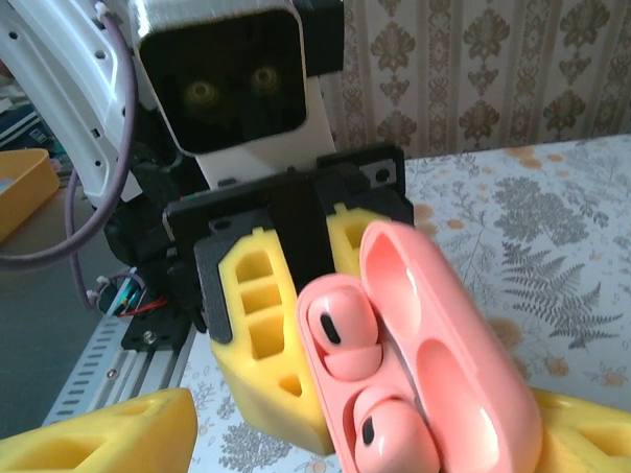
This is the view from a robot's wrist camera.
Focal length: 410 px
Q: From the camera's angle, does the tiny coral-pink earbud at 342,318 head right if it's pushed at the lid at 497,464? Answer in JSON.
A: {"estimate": "yes"}
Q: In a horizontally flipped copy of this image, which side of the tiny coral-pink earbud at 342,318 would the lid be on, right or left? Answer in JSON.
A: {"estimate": "left"}
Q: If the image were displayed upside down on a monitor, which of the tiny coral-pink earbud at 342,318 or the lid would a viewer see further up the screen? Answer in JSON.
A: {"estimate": "the lid"}
